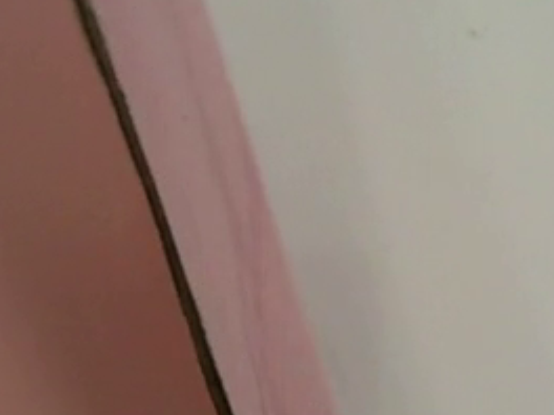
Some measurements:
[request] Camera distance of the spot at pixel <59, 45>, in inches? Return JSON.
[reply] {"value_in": 6.8}
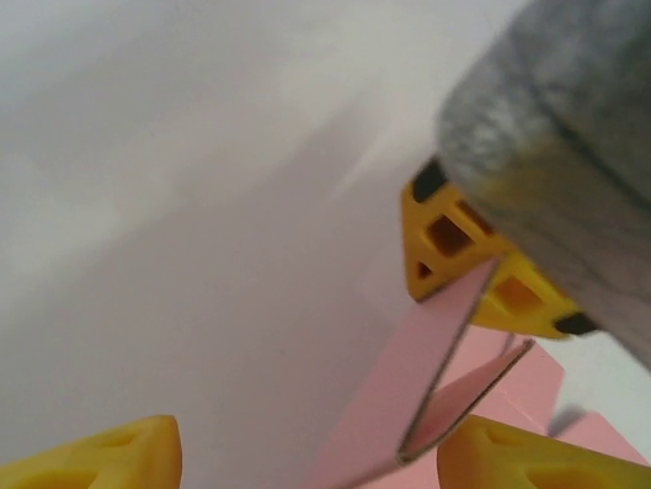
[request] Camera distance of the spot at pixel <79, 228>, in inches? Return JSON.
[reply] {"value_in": 8.4}
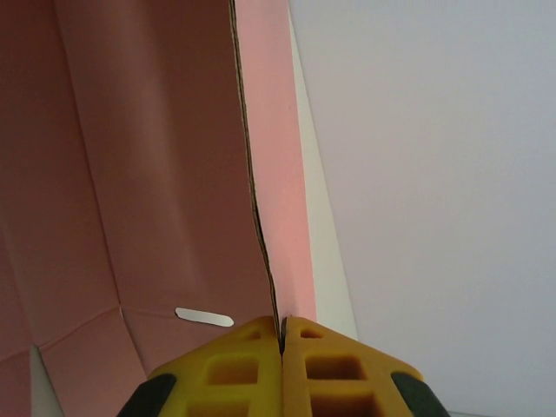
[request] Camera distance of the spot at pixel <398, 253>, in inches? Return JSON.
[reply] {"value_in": 20.4}
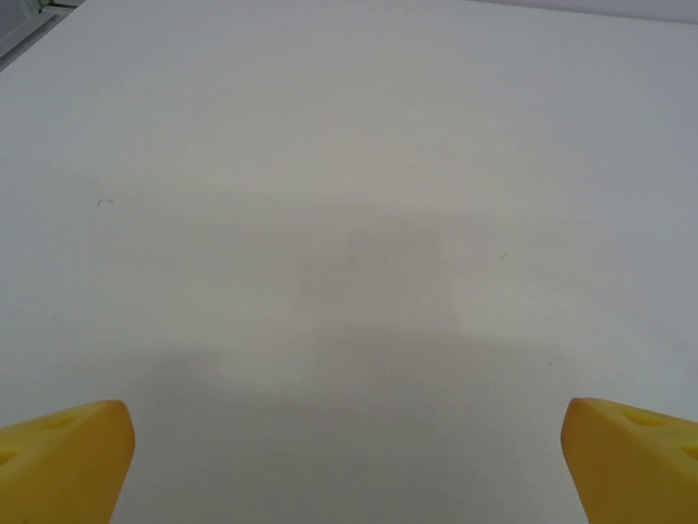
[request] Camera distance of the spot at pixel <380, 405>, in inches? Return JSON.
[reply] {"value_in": 5.9}
